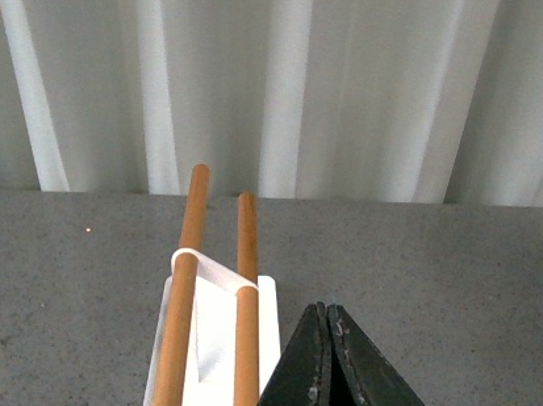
What distance is the surface at x=437, y=317 from the camera at, in millimeters? Format: JSON
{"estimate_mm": 504}
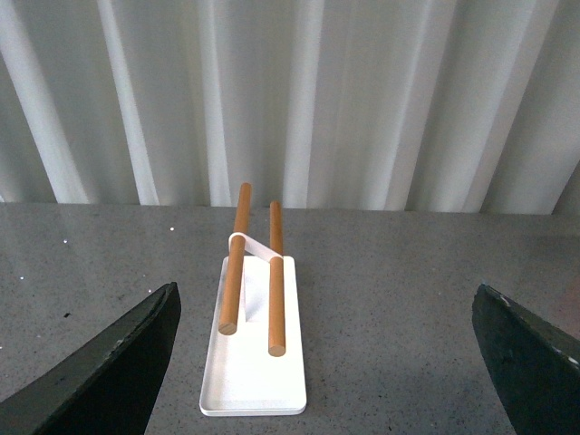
What distance is the surface at x=415, y=383 from the camera at, in millimeters? Format: JSON
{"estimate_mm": 392}
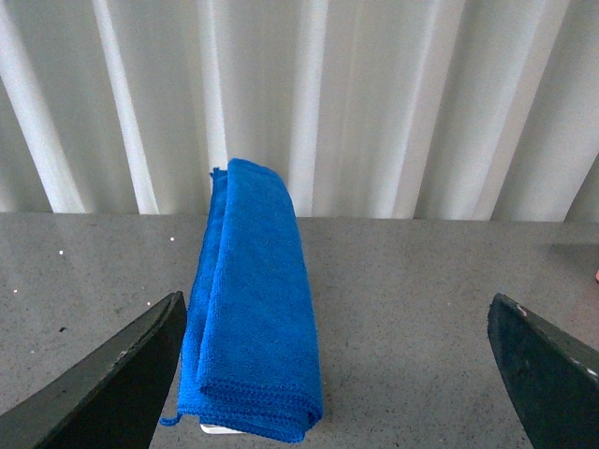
What distance is the surface at x=370, y=294 from the camera at, in millimeters? Format: JSON
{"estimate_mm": 530}
